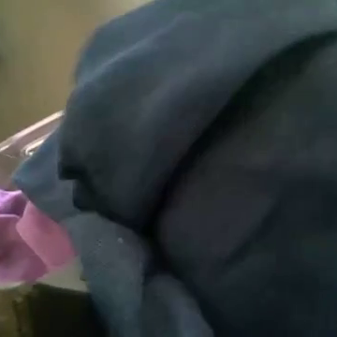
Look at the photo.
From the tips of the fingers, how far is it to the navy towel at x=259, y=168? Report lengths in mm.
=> 47
